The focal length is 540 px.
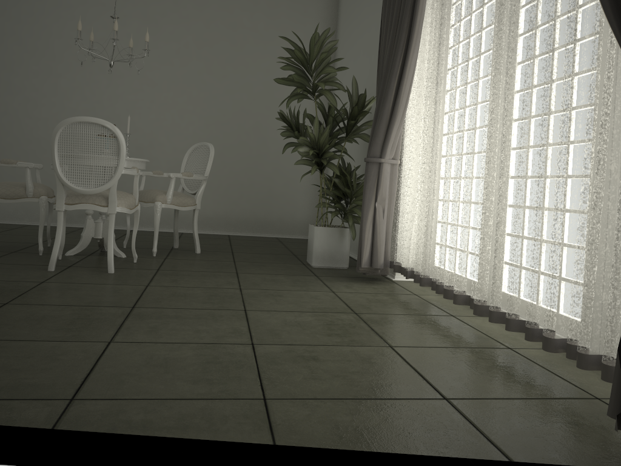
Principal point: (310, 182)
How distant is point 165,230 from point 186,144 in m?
1.14

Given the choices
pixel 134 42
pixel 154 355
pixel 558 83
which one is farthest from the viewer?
pixel 134 42

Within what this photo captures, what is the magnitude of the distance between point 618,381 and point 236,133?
5.98 meters

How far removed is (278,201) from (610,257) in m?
5.41

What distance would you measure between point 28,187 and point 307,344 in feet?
9.80

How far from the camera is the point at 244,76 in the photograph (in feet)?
23.1

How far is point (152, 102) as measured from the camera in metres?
6.84

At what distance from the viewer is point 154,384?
5.82 ft

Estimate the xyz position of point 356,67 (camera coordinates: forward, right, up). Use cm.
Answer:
(598, 52, 128)

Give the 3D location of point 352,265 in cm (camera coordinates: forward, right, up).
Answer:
(491, 38, -76)

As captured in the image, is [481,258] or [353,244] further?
[353,244]

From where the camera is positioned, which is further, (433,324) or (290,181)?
(290,181)

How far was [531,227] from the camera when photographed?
7.93 ft

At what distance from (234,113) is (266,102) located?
448 millimetres

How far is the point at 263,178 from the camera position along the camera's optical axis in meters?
7.08

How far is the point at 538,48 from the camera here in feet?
7.97

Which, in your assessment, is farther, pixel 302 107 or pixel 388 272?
pixel 302 107

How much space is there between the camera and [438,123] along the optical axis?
345 centimetres

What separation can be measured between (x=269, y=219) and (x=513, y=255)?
4.89 m

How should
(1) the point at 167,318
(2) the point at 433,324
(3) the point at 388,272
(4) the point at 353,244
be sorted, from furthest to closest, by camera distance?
(4) the point at 353,244
(3) the point at 388,272
(2) the point at 433,324
(1) the point at 167,318

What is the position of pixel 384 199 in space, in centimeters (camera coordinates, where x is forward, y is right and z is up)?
(405, 56, -13)

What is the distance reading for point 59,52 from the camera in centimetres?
664

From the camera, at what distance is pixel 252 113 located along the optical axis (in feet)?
23.2
